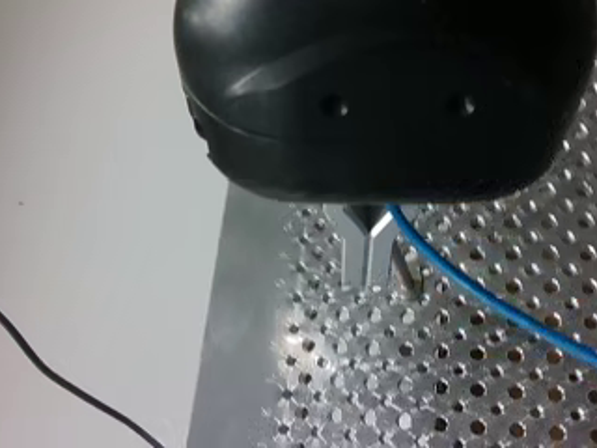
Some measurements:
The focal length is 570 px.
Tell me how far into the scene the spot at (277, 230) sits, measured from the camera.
15.1 in
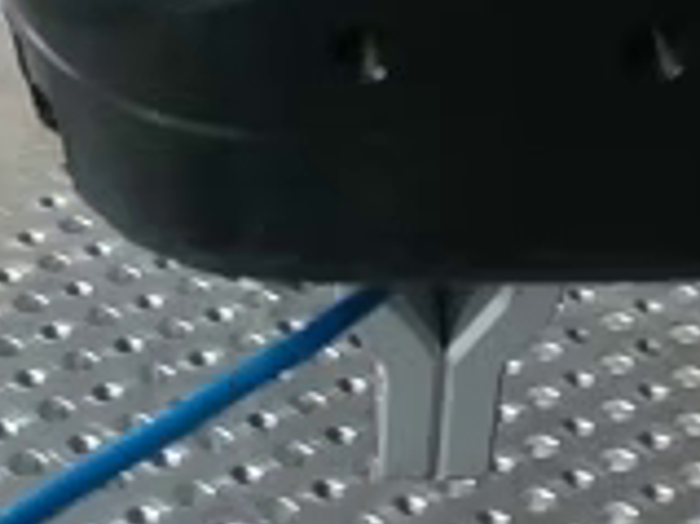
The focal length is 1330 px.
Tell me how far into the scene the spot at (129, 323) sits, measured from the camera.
14.2 in
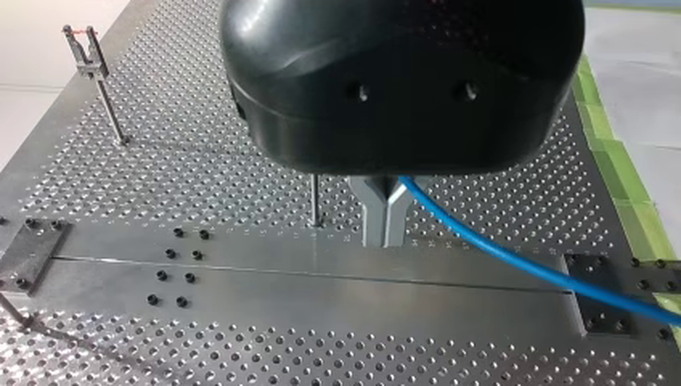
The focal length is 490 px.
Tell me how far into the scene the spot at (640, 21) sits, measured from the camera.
38.2 in
